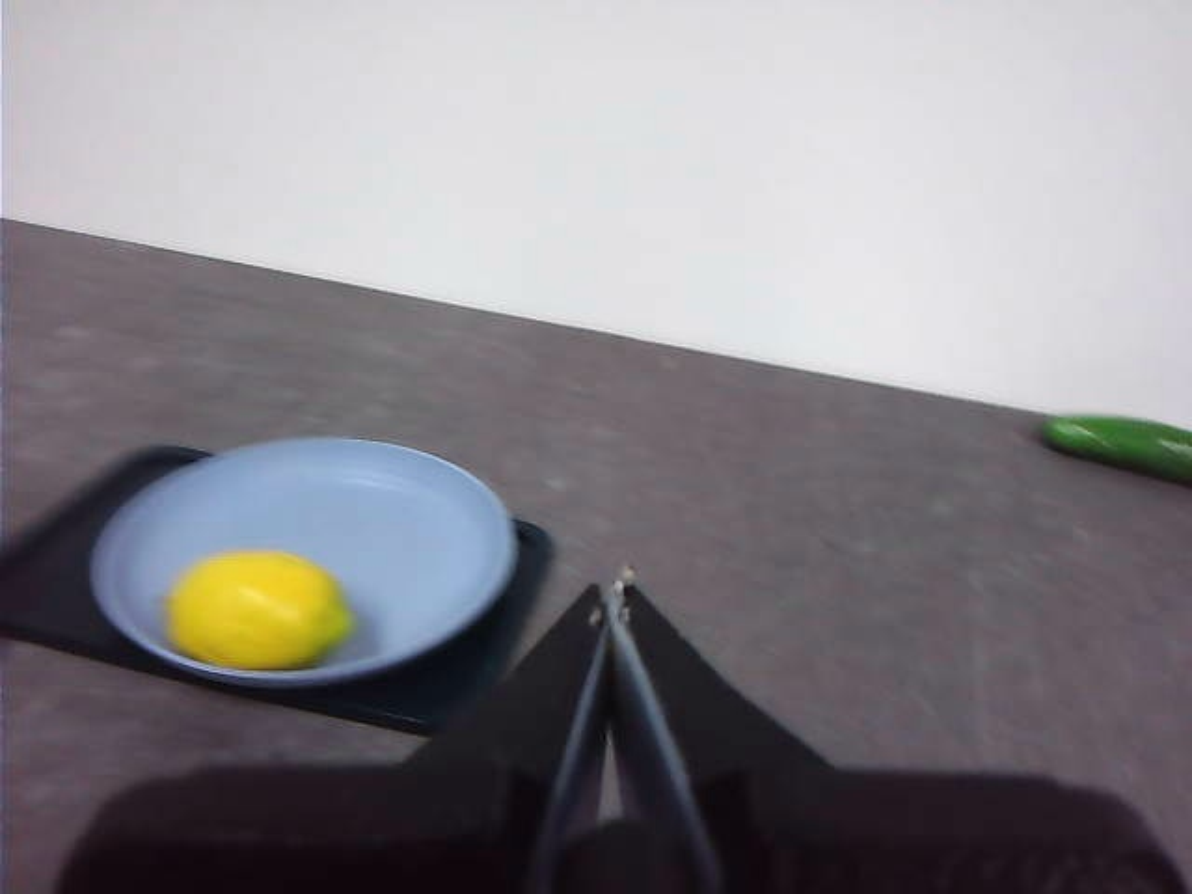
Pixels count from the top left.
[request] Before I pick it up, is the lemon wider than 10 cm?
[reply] No
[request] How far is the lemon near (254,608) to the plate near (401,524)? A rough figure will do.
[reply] About 14 cm
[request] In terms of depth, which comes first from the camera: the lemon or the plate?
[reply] The lemon
